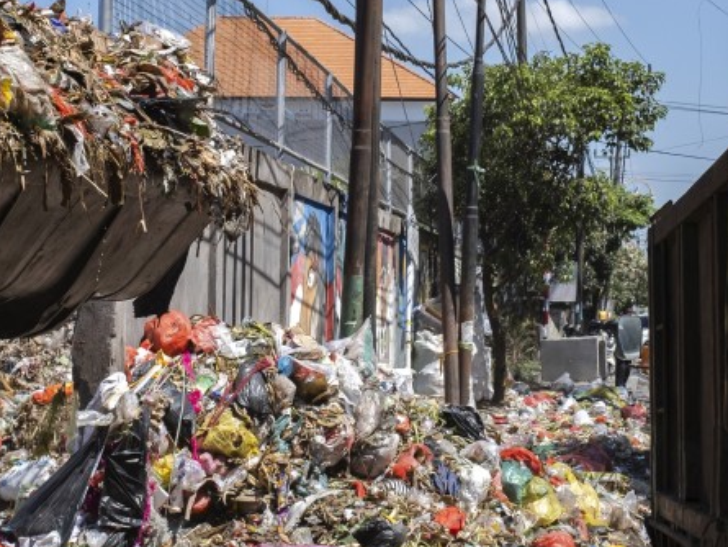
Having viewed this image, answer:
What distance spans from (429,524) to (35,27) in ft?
15.4

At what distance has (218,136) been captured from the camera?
655cm

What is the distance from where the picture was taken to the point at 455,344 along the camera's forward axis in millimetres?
18223

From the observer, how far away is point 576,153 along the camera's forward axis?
25.6 m

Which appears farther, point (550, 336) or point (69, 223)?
point (550, 336)

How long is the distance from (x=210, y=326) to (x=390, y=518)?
7.31 feet

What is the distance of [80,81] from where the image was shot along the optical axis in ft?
17.9

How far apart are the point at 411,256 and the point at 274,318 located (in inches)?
491

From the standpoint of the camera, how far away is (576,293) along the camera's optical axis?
3574cm

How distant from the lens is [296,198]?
50.5 ft

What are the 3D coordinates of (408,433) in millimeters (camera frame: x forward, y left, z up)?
(10838, -308, -1129)

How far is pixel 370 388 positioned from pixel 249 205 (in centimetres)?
441

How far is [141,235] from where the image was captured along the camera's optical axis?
6.38 meters

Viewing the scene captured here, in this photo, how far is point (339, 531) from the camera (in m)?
9.15

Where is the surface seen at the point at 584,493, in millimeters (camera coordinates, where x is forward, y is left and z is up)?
(11182, -1592, -1591)

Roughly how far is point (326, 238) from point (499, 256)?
9234 millimetres

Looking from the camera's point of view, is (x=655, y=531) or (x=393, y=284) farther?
(x=393, y=284)

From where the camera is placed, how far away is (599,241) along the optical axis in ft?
114

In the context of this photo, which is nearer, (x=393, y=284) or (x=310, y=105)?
(x=310, y=105)

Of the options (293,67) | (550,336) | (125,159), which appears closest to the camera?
(125,159)

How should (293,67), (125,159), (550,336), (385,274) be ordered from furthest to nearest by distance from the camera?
(550,336) → (385,274) → (293,67) → (125,159)

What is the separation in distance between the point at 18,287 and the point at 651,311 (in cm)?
260

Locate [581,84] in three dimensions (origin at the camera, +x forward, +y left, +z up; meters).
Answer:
(25.97, -3.68, 3.21)
